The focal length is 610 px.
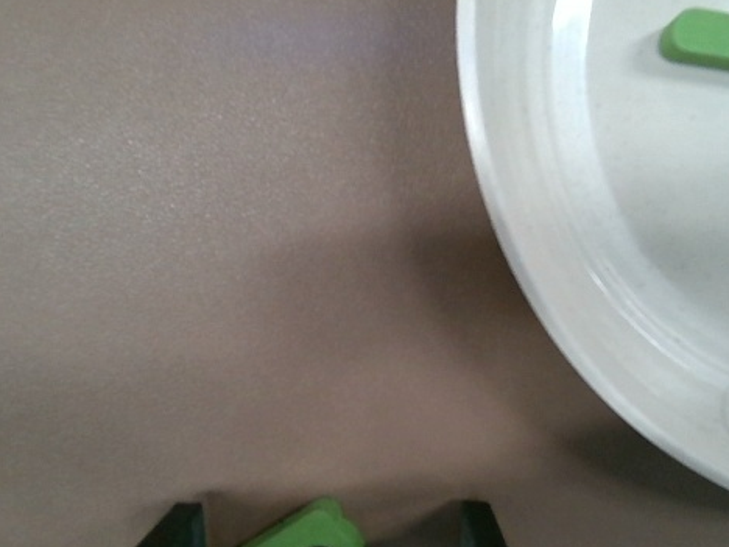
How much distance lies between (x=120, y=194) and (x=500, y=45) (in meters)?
0.092

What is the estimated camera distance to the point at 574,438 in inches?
5.63

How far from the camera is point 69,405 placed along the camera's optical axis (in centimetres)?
15.2

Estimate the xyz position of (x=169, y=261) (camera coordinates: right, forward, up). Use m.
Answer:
(-0.047, 0.147, 0.003)

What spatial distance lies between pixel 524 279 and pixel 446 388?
0.044 m

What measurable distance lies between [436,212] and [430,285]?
0.67 inches

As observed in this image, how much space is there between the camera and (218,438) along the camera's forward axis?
15.0 centimetres

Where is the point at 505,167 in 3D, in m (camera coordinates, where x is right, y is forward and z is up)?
(0.026, 0.114, 0.020)

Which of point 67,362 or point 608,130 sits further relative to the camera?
point 67,362

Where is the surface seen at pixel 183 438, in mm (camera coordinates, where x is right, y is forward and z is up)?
(-46, 151, -42)

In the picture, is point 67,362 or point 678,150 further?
point 67,362

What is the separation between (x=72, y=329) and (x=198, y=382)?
0.112 ft

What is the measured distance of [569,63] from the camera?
0.419 feet

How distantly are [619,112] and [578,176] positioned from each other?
16 millimetres

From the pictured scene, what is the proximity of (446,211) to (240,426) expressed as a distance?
0.239 feet

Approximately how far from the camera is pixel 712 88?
12.8 cm

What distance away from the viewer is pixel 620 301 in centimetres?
12.9

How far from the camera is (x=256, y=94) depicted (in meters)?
0.141

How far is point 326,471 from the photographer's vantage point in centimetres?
14.9

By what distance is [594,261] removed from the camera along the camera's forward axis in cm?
12.8
